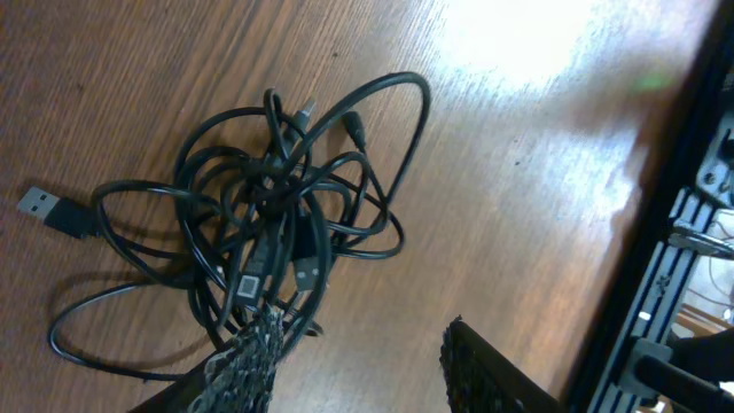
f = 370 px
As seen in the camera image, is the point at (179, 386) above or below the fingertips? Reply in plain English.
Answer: The point at (179, 386) appears below the fingertips in the camera image.
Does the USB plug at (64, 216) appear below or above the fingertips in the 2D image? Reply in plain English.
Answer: The USB plug at (64, 216) appears above the fingertips in the 2D image.
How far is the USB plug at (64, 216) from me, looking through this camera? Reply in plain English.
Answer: From the lens, the USB plug at (64, 216) is about 176 mm away.
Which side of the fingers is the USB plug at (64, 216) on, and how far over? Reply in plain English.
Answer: Seen from the wrist camera, the USB plug at (64, 216) is offset from the fingertips by 145 mm left.
